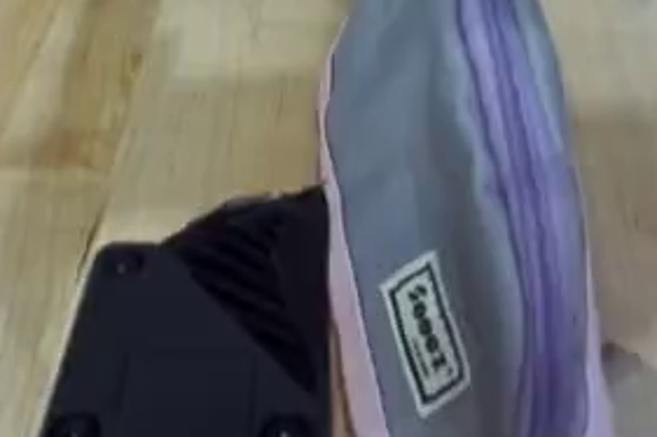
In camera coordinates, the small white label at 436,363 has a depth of 21.9cm.
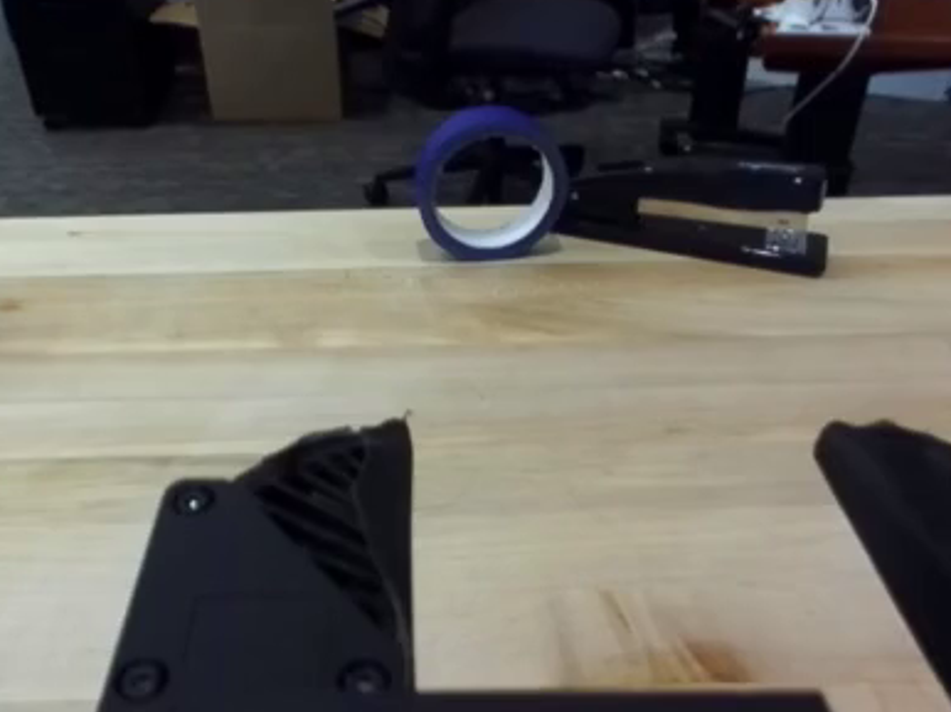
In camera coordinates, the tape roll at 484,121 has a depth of 54.6cm.
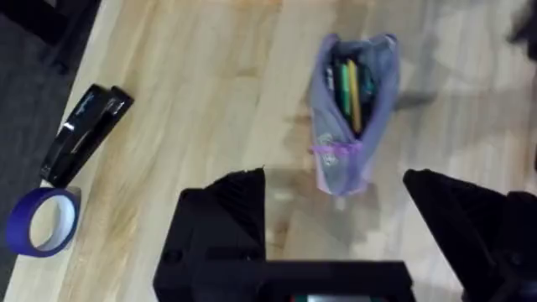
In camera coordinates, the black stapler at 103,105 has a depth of 46.0cm.
